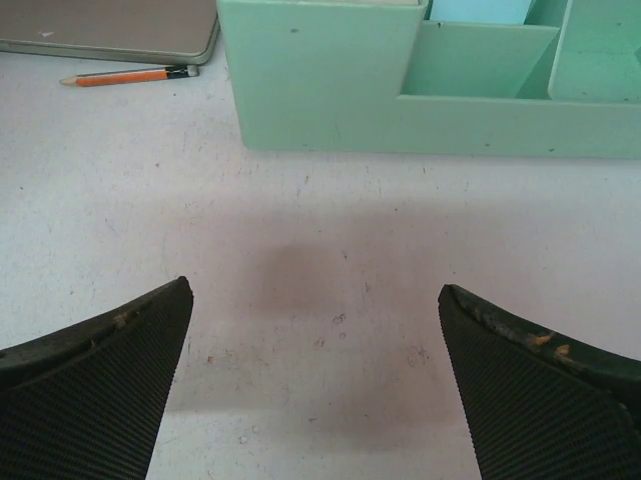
Could you figure out which of the surface at x=211, y=146 and the surface at x=382, y=322 is farther away? -> the surface at x=211, y=146
What depth does the camera see the surface at x=611, y=277 at (metres)? Roughly is fine. -> approx. 0.21 m
How far is the surface at x=199, y=337 located from the surface at x=536, y=112 (metres)? Roughly is fine. -> approx. 0.21 m
camera to the surface at x=199, y=337 distance pls
Answer in metres. Roughly is fine. -> approx. 0.18 m
